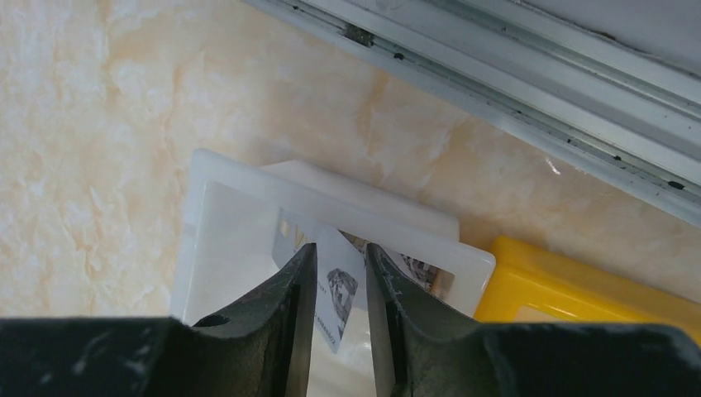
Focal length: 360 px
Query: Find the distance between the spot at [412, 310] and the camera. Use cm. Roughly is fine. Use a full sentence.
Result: Along the camera's viewing axis, the spot at [412, 310] is 8 cm out.
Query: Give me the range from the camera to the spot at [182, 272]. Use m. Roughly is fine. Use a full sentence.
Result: The spot at [182, 272] has a depth from the camera of 0.16 m.
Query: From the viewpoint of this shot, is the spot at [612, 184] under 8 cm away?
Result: No
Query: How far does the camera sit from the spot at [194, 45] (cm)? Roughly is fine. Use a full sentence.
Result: Measured from the camera, the spot at [194, 45] is 22 cm away.
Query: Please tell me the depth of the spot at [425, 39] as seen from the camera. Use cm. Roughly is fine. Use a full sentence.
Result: The distance between the lens and the spot at [425, 39] is 20 cm.
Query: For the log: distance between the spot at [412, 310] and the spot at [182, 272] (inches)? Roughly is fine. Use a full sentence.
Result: The segment joining the spot at [412, 310] and the spot at [182, 272] has a length of 5 in.
